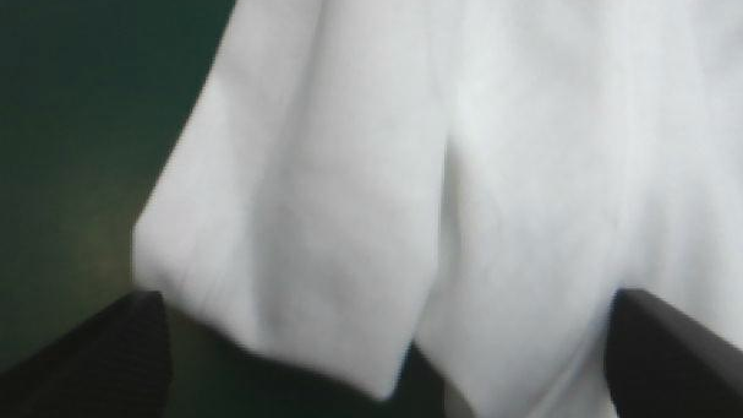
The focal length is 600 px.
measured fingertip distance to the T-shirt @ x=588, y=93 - 6.4 centimeters.
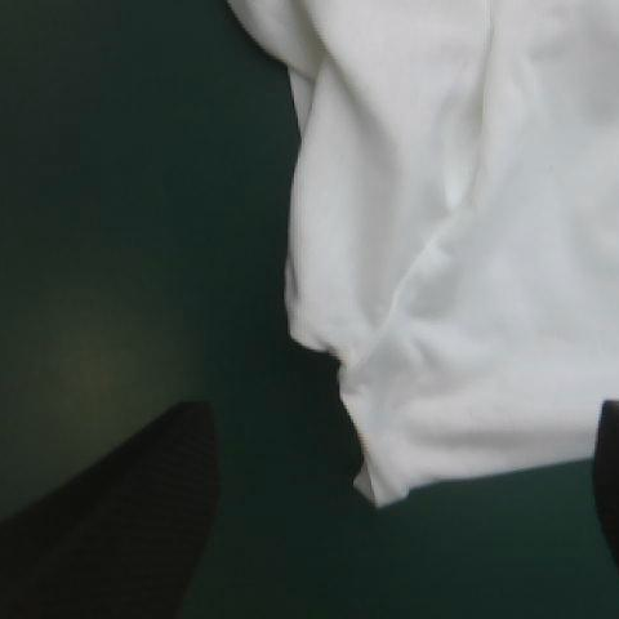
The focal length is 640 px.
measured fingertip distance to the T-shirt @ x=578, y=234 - 16.9 centimeters.
